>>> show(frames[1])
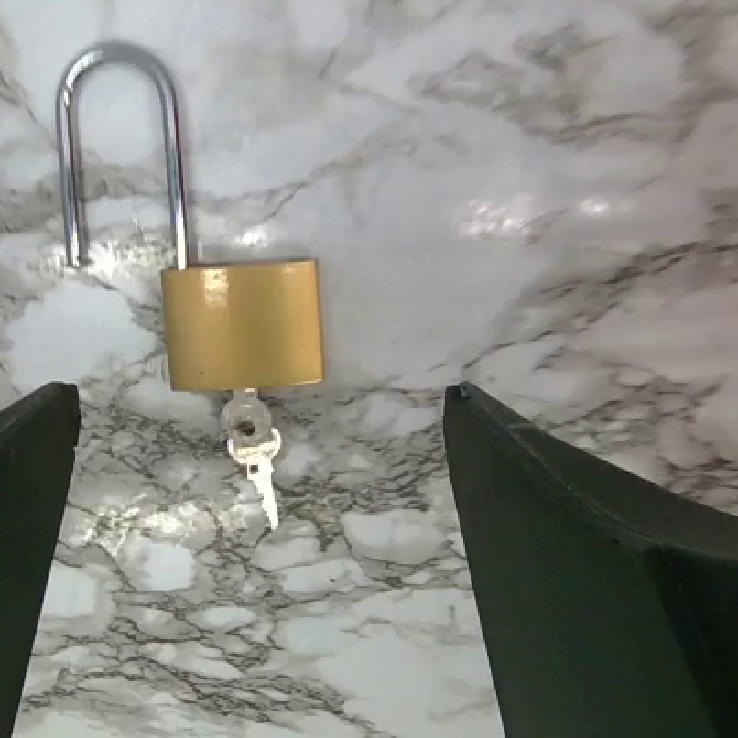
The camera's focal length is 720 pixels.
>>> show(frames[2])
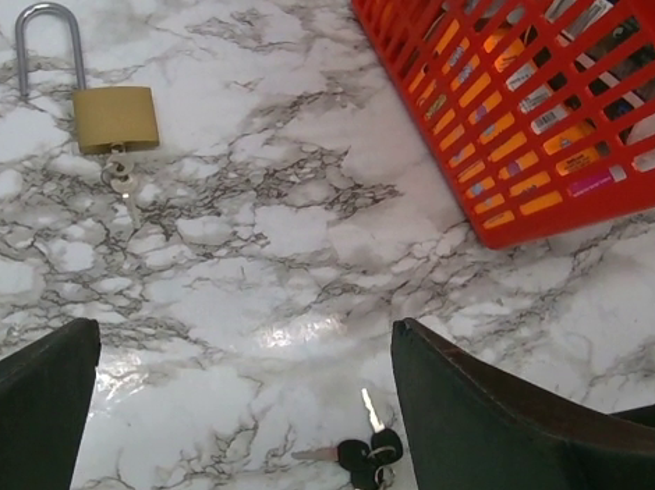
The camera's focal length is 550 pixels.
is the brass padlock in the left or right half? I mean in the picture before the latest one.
left
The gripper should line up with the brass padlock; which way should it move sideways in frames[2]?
left
